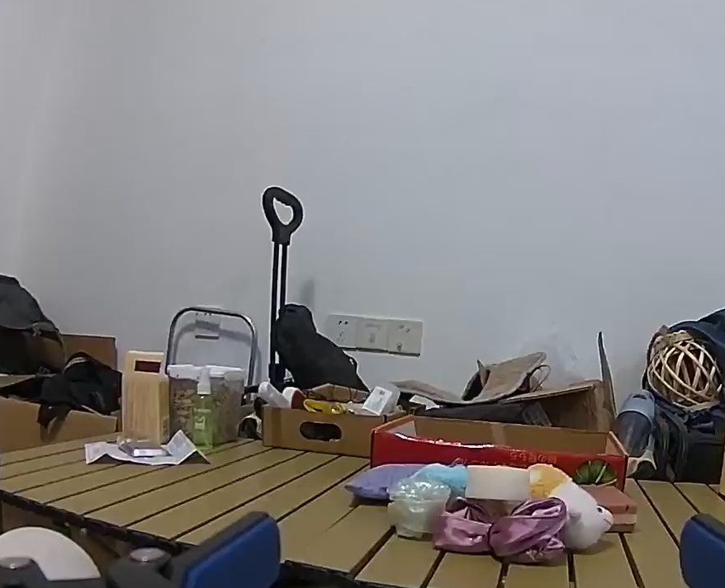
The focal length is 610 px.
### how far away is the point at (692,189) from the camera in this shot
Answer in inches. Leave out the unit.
55.4

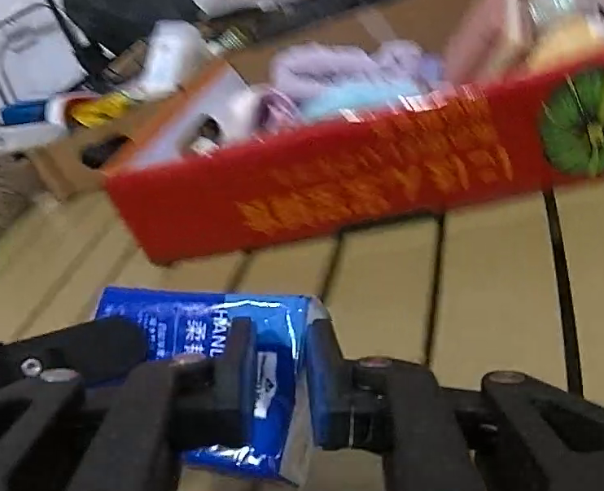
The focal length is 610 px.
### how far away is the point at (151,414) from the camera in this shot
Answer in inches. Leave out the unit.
3.2

